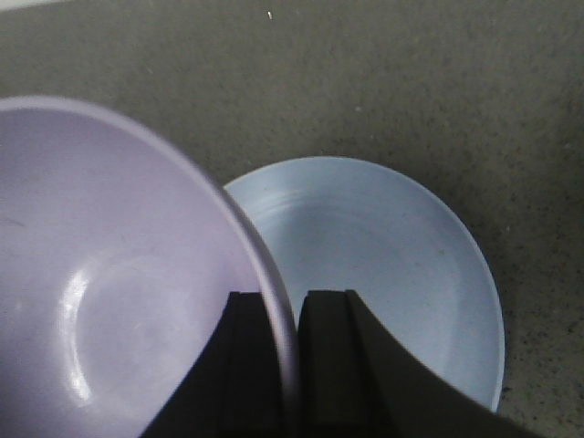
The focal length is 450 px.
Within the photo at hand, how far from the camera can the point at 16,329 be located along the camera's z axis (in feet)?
0.50

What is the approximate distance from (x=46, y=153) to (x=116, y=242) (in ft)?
0.12

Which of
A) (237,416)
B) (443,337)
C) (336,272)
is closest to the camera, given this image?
(237,416)

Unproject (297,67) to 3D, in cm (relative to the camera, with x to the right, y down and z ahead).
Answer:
(0.2, -12.6, 41.5)

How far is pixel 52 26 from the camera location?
603 millimetres

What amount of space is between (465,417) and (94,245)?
0.13 metres

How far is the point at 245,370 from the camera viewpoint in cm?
8.2

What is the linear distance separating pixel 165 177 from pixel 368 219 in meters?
0.18

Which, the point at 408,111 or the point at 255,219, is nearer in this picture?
the point at 255,219

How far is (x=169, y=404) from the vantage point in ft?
0.23

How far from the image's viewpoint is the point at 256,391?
76 mm

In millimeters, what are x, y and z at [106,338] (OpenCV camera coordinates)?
(-64, 46, 155)

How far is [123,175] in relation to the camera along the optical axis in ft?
0.45

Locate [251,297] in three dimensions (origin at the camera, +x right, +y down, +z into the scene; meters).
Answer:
(-0.010, 0.023, 0.109)

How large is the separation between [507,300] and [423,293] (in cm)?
4.7

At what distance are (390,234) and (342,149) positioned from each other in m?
0.09

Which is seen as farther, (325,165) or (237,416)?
(325,165)

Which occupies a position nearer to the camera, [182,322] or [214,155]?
[182,322]

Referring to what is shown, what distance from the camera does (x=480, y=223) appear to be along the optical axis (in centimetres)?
28.8

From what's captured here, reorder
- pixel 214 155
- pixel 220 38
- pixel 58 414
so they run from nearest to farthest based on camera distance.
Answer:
pixel 58 414 → pixel 214 155 → pixel 220 38

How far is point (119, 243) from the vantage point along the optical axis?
0.15 m

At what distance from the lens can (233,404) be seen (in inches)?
2.85

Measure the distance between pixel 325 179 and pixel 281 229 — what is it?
0.148ft
